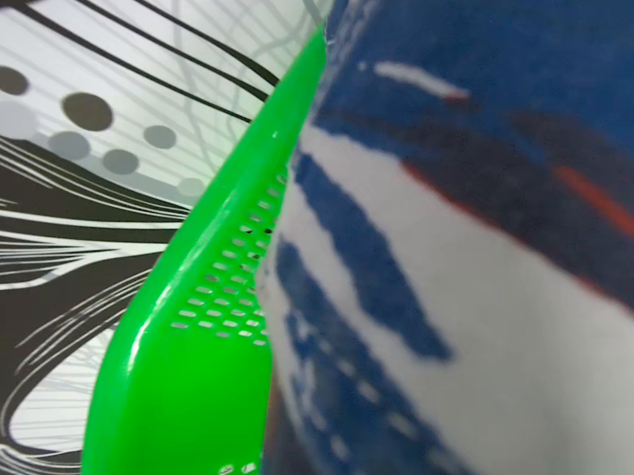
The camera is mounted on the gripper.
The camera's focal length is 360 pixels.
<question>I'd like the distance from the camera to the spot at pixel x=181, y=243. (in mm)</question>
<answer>The depth is 171 mm.</answer>
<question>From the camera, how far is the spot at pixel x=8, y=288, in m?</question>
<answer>Roughly 0.205 m from the viewpoint.</answer>
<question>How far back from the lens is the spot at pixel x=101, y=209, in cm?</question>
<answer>It's roughly 19.9 cm from the lens.</answer>
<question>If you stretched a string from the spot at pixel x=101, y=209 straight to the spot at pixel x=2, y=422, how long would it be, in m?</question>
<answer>Looks like 0.153 m.</answer>
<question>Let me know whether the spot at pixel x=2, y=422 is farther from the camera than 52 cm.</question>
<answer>No</answer>
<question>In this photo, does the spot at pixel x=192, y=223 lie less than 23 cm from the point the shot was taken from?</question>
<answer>Yes</answer>
